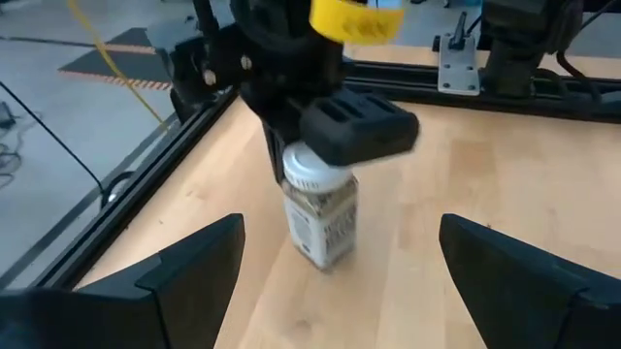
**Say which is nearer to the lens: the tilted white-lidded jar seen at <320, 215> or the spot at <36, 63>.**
the tilted white-lidded jar seen at <320, 215>

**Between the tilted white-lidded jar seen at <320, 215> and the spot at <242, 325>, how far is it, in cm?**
around 10.5 cm

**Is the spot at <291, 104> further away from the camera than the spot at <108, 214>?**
no

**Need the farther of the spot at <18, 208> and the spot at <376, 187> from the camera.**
the spot at <18, 208>

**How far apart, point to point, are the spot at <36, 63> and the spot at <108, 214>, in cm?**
around 342.3 cm

